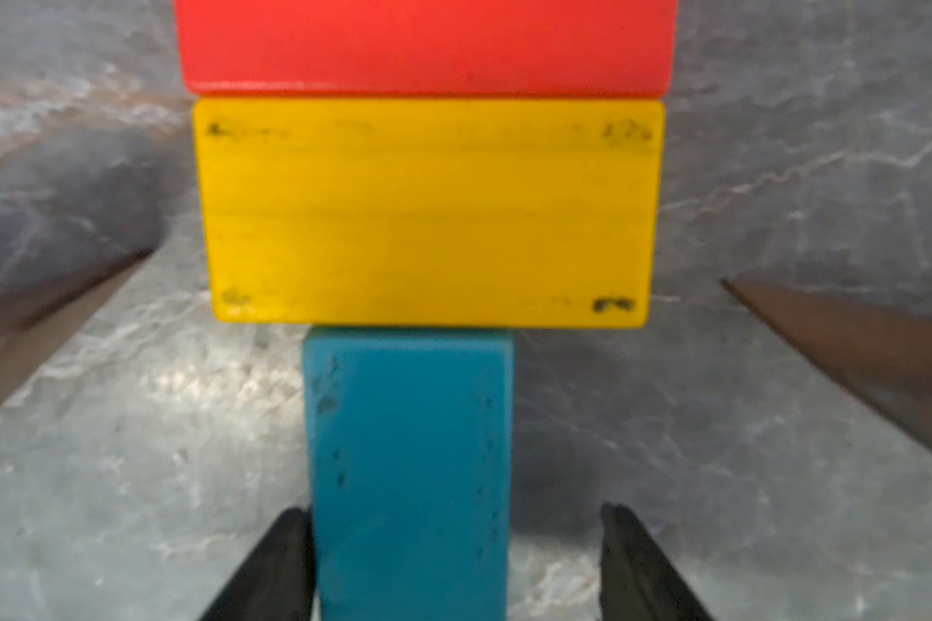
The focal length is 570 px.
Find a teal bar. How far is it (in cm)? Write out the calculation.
Position in the image: (409, 396)
Edges: (315, 536), (508, 536)
Size in the image = 508 - 315 = 193 px
True size ≈ 2.8 cm
Distance = focal length · true size / size in the image = 570 · 2.8 / 193 = 8.3 cm
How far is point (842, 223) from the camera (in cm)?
8.8
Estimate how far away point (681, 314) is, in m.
0.09
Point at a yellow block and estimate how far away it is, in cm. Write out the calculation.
Position in the image: (432, 212)
Edges: (204, 211), (655, 214)
Size in the image = √((655 - 204)² + (214 - 211)²) = 451 px
True size ≈ 5.8 cm
Distance = focal length · true size / size in the image = 570 · 5.8 / 451 = 7.3 cm
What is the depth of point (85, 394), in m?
0.10
